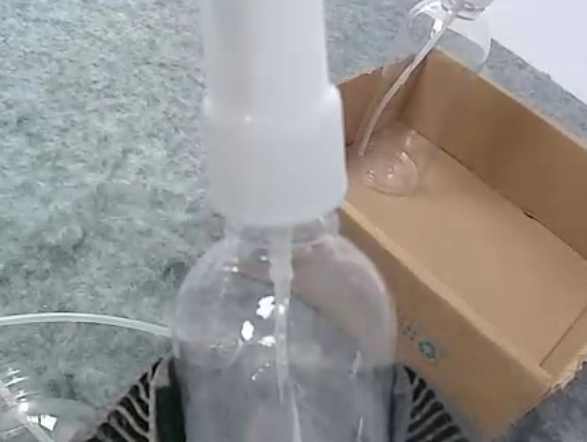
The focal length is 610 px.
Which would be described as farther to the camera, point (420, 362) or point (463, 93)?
point (463, 93)

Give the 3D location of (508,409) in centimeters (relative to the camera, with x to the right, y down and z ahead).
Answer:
(7.9, 6.9, 22.0)

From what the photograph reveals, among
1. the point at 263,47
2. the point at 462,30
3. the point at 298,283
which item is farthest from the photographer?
the point at 462,30

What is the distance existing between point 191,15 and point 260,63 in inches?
12.74

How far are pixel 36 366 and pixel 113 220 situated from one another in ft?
0.239

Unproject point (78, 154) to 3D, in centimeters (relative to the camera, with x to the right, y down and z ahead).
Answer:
(-9.8, -3.0, 28.6)

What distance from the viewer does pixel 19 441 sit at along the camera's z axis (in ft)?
0.649

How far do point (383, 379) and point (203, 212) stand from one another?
17.7 centimetres

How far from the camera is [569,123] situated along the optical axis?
427mm

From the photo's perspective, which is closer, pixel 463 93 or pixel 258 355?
pixel 258 355

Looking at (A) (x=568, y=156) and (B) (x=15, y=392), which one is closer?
(B) (x=15, y=392)

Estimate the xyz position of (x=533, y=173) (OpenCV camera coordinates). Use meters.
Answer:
(0.134, -0.026, 0.341)

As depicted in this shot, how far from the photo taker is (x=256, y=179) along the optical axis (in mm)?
94

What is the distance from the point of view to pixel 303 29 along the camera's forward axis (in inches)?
3.39

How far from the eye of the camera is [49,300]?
0.234 m

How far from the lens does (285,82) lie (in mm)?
88

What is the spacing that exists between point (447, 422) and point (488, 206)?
0.254 meters

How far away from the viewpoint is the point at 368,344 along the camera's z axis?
115 millimetres

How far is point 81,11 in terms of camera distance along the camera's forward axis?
0.362m

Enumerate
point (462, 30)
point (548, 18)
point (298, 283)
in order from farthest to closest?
1. point (548, 18)
2. point (462, 30)
3. point (298, 283)

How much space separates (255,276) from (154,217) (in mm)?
174

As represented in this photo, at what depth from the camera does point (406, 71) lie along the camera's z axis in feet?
1.021

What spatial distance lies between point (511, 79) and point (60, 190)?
12.95 inches
